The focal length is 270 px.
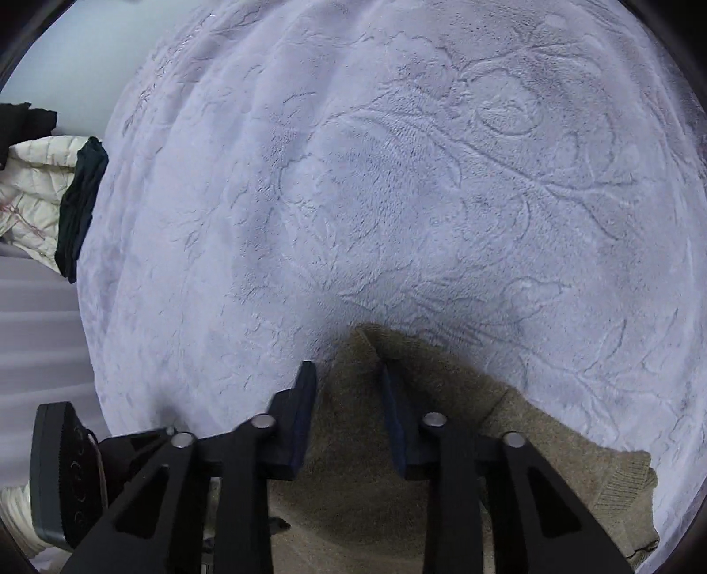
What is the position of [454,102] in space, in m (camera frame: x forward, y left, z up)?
(0.087, -0.046, 0.086)

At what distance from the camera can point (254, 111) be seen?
0.433 feet

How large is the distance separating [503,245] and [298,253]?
0.090 meters

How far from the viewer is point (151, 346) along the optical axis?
0.183 metres

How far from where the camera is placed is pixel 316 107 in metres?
0.116

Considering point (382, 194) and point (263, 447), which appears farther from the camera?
point (382, 194)

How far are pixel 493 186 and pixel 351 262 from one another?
0.222 ft

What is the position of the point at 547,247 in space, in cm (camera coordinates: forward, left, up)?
(8.2, -7.5, 2.0)

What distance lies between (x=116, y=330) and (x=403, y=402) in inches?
12.07

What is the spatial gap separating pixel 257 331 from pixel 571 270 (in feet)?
0.485

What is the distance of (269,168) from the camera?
129 millimetres

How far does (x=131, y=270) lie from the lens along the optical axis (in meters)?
0.197

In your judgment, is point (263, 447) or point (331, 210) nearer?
point (263, 447)

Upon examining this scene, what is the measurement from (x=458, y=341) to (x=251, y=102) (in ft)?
0.593

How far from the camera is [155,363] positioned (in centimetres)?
18.1

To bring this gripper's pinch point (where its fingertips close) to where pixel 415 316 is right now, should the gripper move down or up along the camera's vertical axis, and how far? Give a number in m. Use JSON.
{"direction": "up", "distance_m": 0.030}

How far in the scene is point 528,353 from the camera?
3.26 inches

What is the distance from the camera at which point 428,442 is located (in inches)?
2.71

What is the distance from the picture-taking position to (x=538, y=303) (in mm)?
85

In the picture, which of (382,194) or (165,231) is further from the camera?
(165,231)

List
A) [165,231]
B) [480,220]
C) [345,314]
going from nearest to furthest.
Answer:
[480,220], [345,314], [165,231]

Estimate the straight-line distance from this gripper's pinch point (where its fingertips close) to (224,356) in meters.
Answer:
0.077

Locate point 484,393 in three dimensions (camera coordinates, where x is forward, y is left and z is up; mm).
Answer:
(87, -50, -34)

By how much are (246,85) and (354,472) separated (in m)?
0.244

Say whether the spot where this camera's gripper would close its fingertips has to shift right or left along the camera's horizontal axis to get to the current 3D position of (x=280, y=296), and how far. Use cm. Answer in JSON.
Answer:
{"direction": "left", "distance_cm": 3.4}

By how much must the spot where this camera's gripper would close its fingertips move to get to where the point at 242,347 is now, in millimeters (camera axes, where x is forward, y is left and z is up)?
(12, 60, 10)

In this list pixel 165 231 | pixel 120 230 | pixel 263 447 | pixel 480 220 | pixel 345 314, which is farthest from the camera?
pixel 120 230
